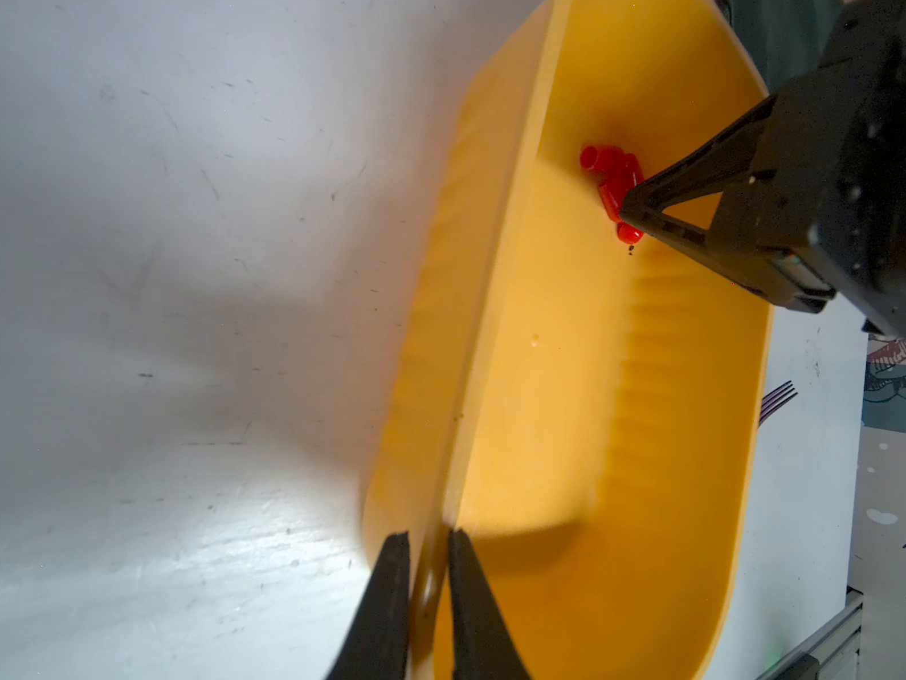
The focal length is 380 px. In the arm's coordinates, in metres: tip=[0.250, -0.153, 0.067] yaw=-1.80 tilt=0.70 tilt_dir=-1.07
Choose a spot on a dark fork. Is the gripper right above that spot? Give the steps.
Dark fork: at (782, 396)
Spot straight below the gripper: (348, 473)
Error right in the picture ≈ 0.399 m
Error up in the picture ≈ -0.011 m (measured parallel to the ground, though from here the point appears above the landing spot)
Picture right, in the arm's axes = (cos(yaw), sin(yaw)) = (cos(-1.80), sin(-1.80)) = (-0.227, -0.974)
Picture up, in the arm's axes = (-sin(yaw), cos(yaw)) = (0.974, -0.227)
Move = error right × picture right + error up × picture up = 0.399 × (-0.227, -0.974) + (-0.011) × (0.974, -0.227) = (-0.101, -0.386) m
Target = tip + move = (0.250, -0.153) + (-0.101, -0.386) = (0.149, -0.539) m
Distance to move = √((-0.101)² + (-0.386)²) = 0.399 m
Lined up (within 0.02 m)? 0.399 ≥ 0.02, so no
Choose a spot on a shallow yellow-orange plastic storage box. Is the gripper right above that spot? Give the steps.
Shallow yellow-orange plastic storage box: at (572, 424)
Spot straight below the gripper: (348, 473)
Error right in the picture ≈ 0.112 m
Error up in the picture ≈ 0.005 m
Picture right, in the arm's axes = (cos(yaw), sin(yaw)) = (cos(-1.80), sin(-1.80)) = (-0.227, -0.974)
Picture up, in the arm's axes = (-sin(yaw), cos(yaw)) = (0.974, -0.227)
Move = error right × picture right + error up × picture up = 0.112 × (-0.227, -0.974) + 0.005 × (0.974, -0.227) = (-0.021, -0.110) m
Target = tip + move = (0.250, -0.153) + (-0.021, -0.110) = (0.229, -0.263) m
Distance to move = √((-0.021)² + (-0.110)²) = 0.112 m
Lined up (within 0.02 m)? 0.112 ≥ 0.02, so no
